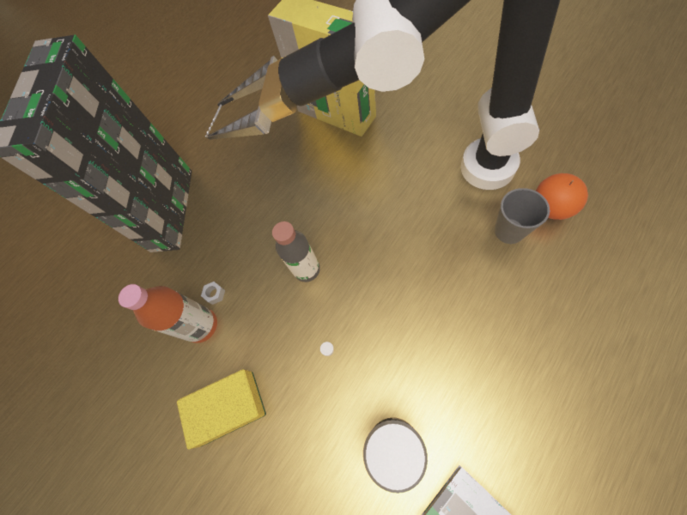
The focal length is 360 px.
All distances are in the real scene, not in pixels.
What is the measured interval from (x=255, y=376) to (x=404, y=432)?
26.1 cm

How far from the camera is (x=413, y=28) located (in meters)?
0.35

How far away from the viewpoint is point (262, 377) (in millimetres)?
567

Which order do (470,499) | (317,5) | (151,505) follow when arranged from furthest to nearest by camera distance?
(317,5) → (151,505) → (470,499)

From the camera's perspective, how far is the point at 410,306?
1.903 ft

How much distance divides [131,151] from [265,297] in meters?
0.31

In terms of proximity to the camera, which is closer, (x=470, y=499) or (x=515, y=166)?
(x=470, y=499)

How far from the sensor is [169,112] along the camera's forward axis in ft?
2.69

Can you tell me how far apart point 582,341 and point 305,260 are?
43.0 cm

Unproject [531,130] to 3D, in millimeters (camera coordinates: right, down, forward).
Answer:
(271, -183, 512)

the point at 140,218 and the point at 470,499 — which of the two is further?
the point at 140,218

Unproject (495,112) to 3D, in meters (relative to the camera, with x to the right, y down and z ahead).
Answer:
(0.218, -0.208, 0.512)

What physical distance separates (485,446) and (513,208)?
14.37 inches

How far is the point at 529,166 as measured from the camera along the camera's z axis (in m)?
0.65

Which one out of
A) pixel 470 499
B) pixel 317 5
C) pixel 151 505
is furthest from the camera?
pixel 317 5

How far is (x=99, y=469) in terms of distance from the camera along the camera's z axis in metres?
0.55

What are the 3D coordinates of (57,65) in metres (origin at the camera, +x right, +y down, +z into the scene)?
(-0.360, -0.242, 0.450)

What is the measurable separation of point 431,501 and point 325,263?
1.247 ft

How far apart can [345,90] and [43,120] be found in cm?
43.7

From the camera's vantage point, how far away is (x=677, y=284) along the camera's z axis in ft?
1.78

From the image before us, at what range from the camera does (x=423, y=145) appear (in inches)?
27.46

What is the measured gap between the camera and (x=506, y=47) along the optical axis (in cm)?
41.8

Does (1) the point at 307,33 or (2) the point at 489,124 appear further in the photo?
(1) the point at 307,33
